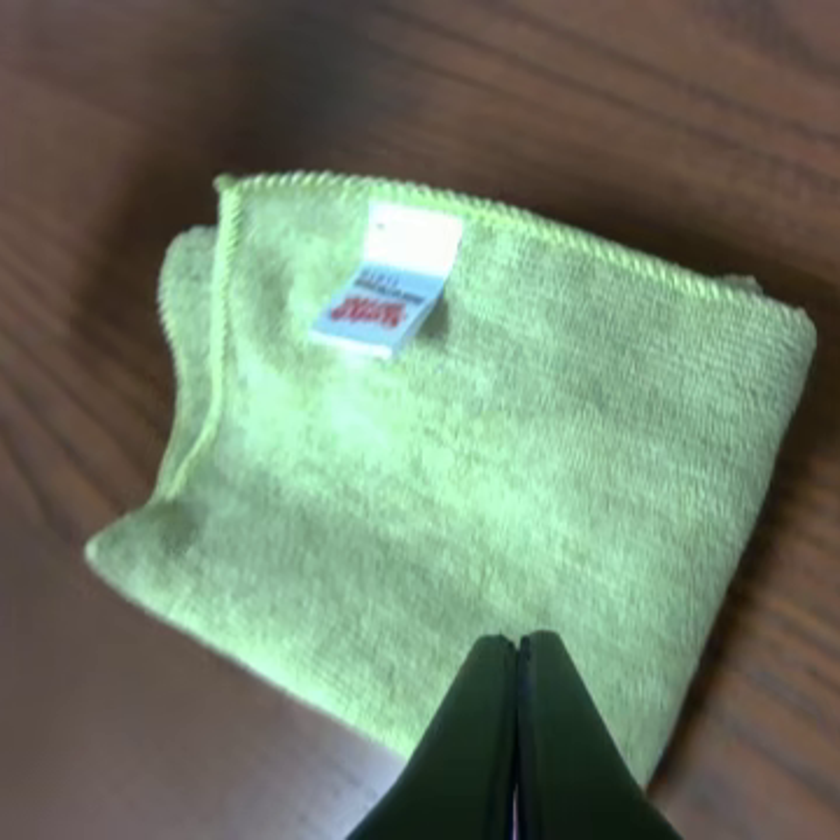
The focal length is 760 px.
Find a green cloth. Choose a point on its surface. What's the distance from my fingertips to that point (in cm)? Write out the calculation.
Where the fingertips would meet: at (509, 694), depth ≈ 9.5 cm
Green cloth: at (500, 481), depth ≈ 16.8 cm
Forward = object depth - fingertip depth = 16.8 - 9.5 = 7.3 cm
Right of the fingertips ≈ -0.2 cm
Down from the fingertips ≈ -2.0 cm
Distance = √(forward² + right² + down²) = √(7.3² + (-0.2)² + (-2.0)²) = 7.6 cm
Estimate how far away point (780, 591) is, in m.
0.171
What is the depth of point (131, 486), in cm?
24.8
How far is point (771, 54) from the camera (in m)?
0.205
